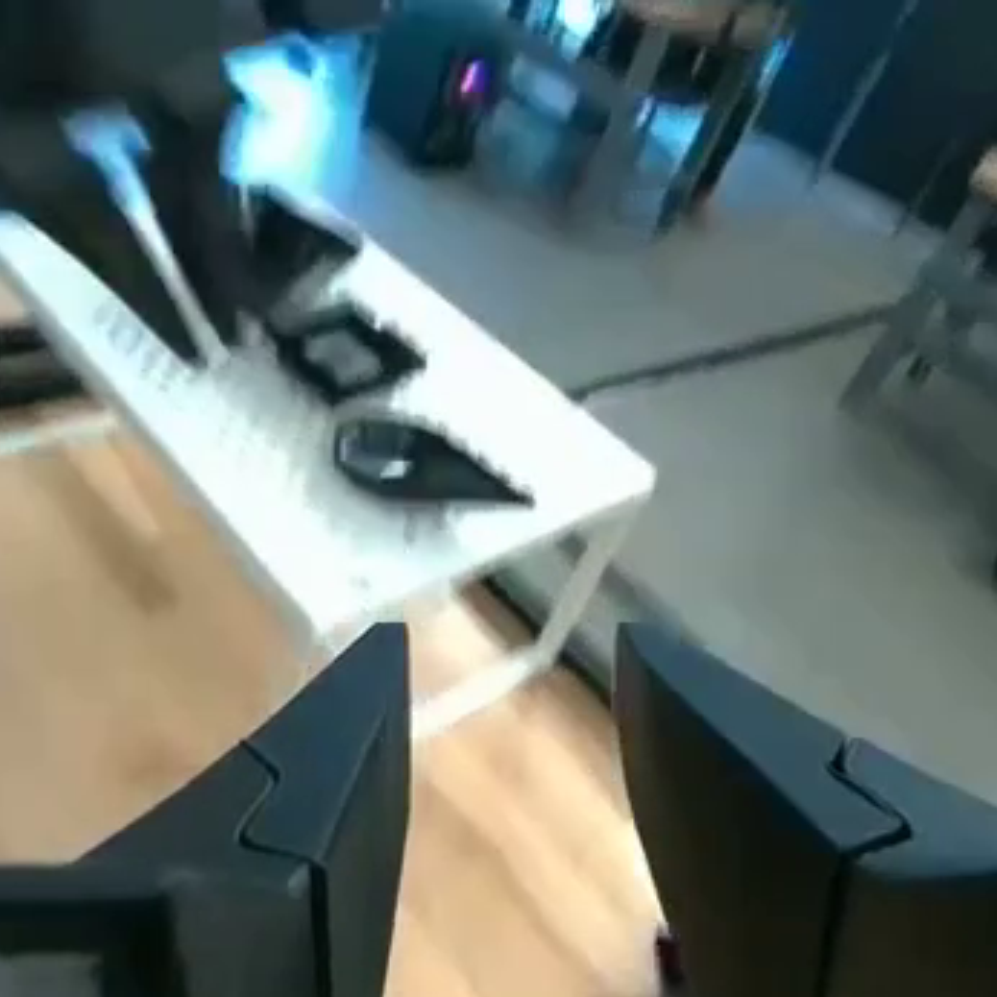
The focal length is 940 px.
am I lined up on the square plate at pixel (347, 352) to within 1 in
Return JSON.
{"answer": false}
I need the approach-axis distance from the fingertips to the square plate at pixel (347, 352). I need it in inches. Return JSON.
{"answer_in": 14.8}
